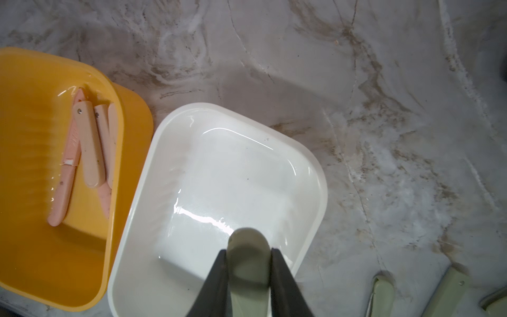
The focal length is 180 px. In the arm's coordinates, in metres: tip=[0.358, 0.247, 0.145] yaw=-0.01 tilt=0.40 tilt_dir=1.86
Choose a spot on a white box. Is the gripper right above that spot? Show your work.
White box: pixel (321, 192)
Spot straight below the gripper: (251, 259)
Error right in the image ≈ 0.051 m
Error up in the image ≈ 0.021 m
Image right, in the arm's axes = (cos(yaw), sin(yaw)) = (cos(-0.01), sin(-0.01)) = (1.000, -0.010)
Image up, in the arm's axes = (-sin(yaw), cos(yaw)) = (0.010, 1.000)
Move = error right · image right + error up · image up = 0.051 · (1.000, -0.010) + 0.021 · (0.010, 1.000) = (0.051, 0.020) m
New position = tip + move = (0.358, 0.247) + (0.051, 0.020) = (0.409, 0.267) m
Distance to move = √(0.051² + 0.020²) = 0.055 m
Lined up (within 0.02 m)? 0.055 ≥ 0.02, so no
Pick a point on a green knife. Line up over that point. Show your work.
Green knife: pixel (248, 239)
Spot straight below the gripper: (251, 259)
Error right in the image ≈ 0.000 m
Error up in the image ≈ 0.016 m
Image right, in the arm's axes = (cos(yaw), sin(yaw)) = (cos(-0.01), sin(-0.01)) = (1.000, -0.010)
Image up, in the arm's axes = (-sin(yaw), cos(yaw)) = (0.010, 1.000)
Move = error right · image right + error up · image up = 0.000 · (1.000, -0.010) + 0.016 · (0.010, 1.000) = (0.000, 0.016) m
New position = tip + move = (0.358, 0.247) + (0.000, 0.016) = (0.358, 0.263) m
Distance to move = √(0.000² + 0.016²) = 0.016 m
Lined up before the move (within 0.02 m)? 0.016 < 0.02, so yes
